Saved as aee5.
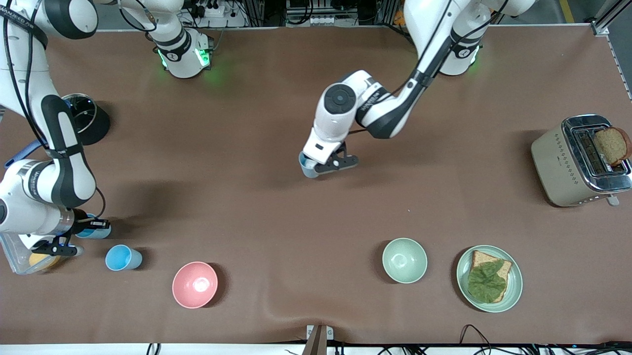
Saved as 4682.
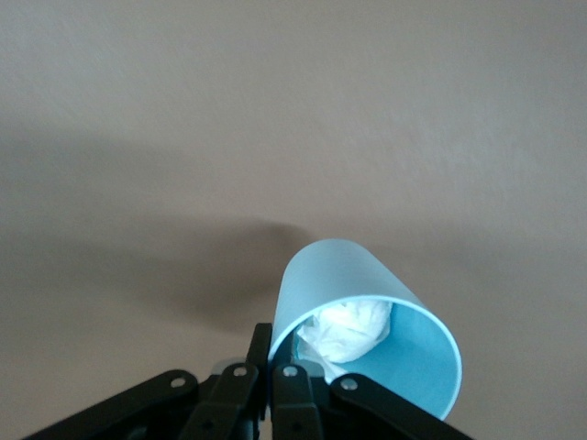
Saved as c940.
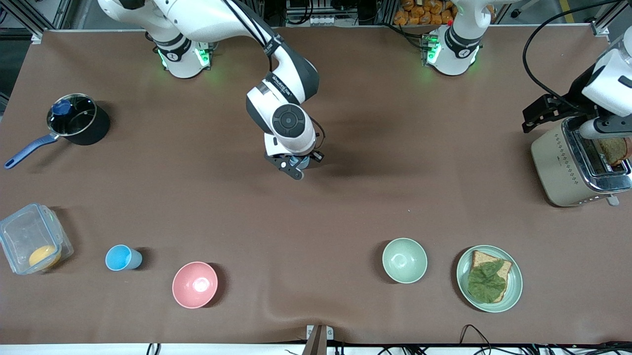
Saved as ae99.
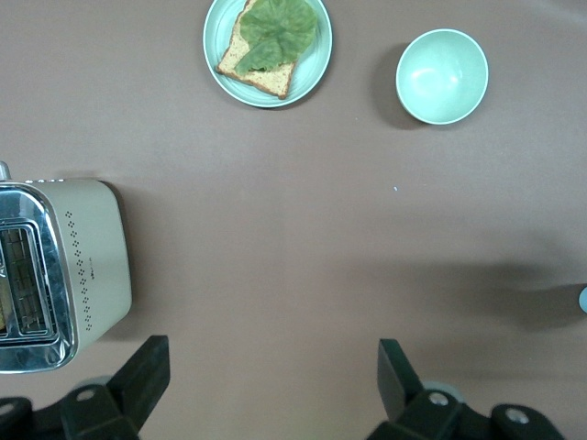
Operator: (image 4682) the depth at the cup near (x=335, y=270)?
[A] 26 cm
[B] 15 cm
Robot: B
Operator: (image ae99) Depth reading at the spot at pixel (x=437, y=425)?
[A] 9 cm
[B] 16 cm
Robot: A
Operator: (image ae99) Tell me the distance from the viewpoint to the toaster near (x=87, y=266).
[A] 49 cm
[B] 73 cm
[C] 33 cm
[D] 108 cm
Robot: A
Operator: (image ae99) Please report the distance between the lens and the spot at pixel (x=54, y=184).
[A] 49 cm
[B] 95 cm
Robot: A
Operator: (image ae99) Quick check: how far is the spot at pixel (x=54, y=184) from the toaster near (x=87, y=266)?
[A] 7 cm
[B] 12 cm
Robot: B
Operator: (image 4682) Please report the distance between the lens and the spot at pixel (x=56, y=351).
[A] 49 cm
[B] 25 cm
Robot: B
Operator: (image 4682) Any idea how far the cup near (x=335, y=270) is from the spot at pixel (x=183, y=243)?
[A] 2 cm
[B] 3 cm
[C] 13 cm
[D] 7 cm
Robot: C
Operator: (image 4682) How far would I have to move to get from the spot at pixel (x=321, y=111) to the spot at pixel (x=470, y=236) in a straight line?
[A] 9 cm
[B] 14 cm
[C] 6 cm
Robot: B
